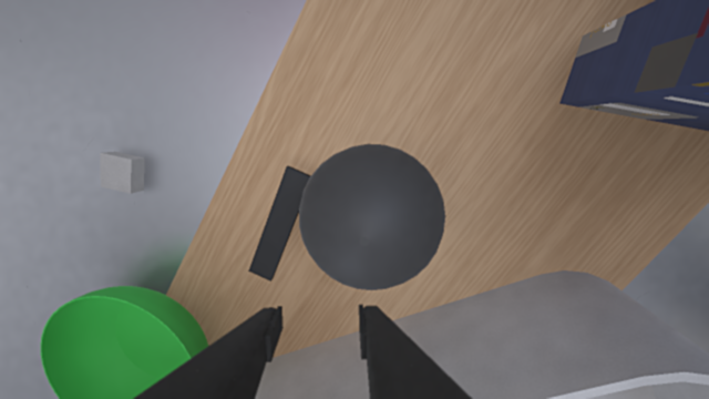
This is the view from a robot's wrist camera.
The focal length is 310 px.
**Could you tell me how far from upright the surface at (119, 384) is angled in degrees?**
42

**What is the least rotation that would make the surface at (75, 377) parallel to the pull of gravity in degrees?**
15

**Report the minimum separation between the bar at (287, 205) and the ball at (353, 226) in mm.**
17

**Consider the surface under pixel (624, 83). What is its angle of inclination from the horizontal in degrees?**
90

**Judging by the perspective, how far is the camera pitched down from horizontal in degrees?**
75

